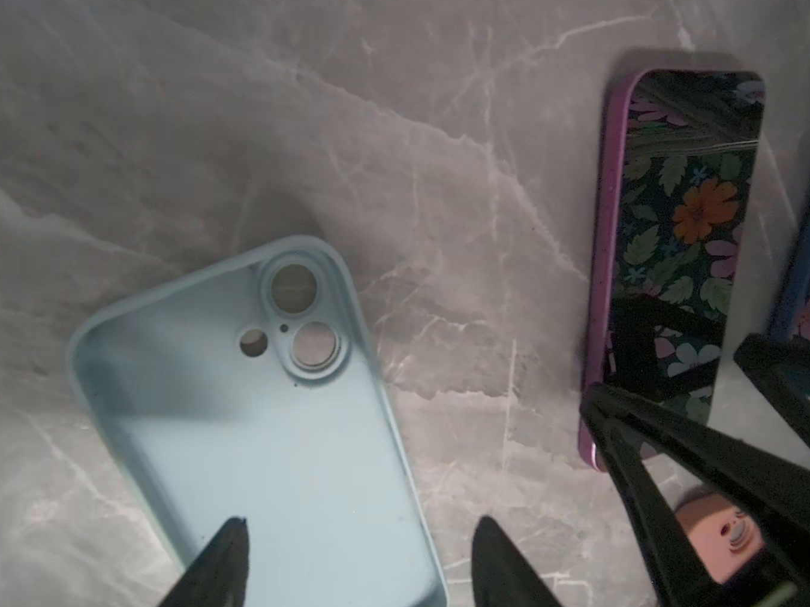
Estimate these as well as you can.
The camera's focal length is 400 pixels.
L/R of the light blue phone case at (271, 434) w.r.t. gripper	Left.
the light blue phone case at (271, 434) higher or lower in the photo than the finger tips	Higher.
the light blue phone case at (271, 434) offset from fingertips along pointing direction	36 millimeters.
